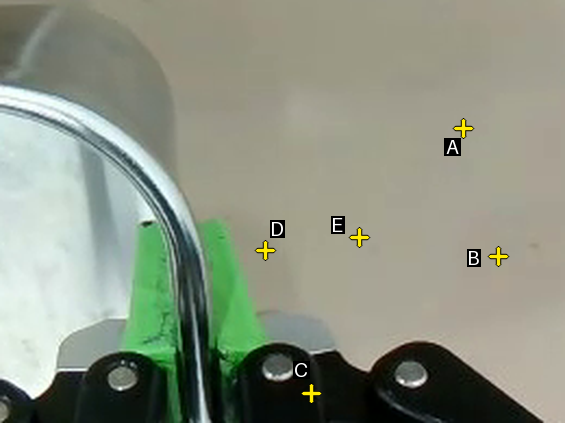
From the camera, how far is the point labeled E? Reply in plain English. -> The point labeled E has a depth from the camera of 32.8 cm.
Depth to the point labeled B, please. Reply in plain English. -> The point labeled B is at a depth of 32.8 cm.
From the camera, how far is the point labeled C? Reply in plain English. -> From where the picture was taken, the point labeled C is about 10.4 cm away.
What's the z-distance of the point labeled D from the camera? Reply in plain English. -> The point labeled D sits 33.6 cm from the camera.
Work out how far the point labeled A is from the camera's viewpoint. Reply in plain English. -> The distance from the camera to the point labeled A is 30.0 cm.
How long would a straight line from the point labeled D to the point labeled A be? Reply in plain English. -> The distance from the point labeled D to the point labeled A is 9.8 cm.
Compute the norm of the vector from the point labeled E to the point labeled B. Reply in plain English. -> Taking depth into account, the point labeled E and the point labeled B are 6.0 cm apart.
